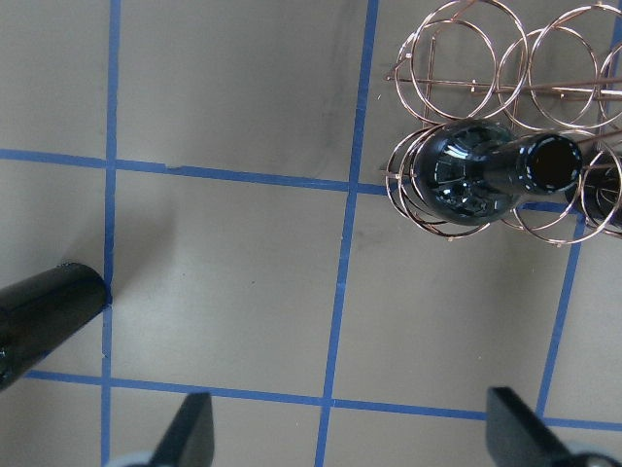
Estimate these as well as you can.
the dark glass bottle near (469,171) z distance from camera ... 266 mm.
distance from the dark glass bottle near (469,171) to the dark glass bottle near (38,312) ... 346 mm.
